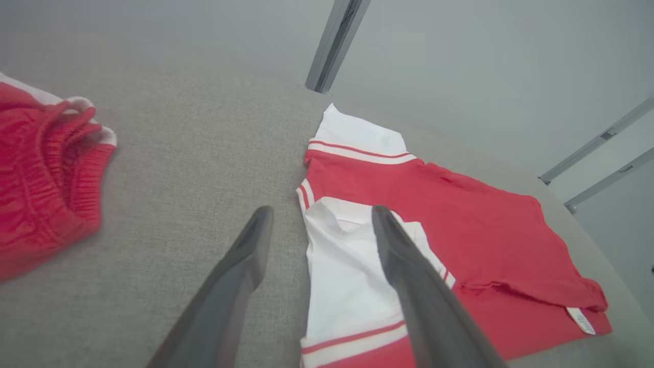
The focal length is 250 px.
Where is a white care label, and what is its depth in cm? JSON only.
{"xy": [575, 312], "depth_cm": 28.0}
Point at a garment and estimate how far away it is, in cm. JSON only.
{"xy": [57, 146], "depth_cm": 14.7}
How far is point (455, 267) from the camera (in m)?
0.247
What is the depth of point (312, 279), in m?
0.181
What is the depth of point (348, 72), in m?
0.655
